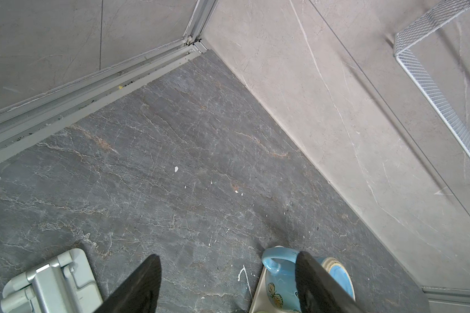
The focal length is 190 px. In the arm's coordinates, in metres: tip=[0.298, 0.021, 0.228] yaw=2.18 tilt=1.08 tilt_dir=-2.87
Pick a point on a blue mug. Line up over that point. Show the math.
Blue mug: pixel (278, 258)
Spot straight below the gripper: (141, 271)
Offset right in the image ≈ 0.205 m
Offset up in the image ≈ 0.017 m
Image right, in the arm's axes = (cos(yaw), sin(yaw)) = (cos(2.18), sin(2.18)) = (-0.572, 0.820)
Image up, in the arm's axes = (-sin(yaw), cos(yaw)) = (-0.820, -0.572)
Move = offset right · image right + offset up · image up = 0.205 · (-0.572, 0.820) + 0.017 · (-0.820, -0.572) = (-0.131, 0.158) m
Target = tip + move = (0.298, 0.021) + (-0.131, 0.158) = (0.167, 0.179) m
Distance to move = √((-0.131)² + 0.158²) = 0.205 m
Lined up already (within 0.02 m)? 0.205 ≥ 0.02, so no
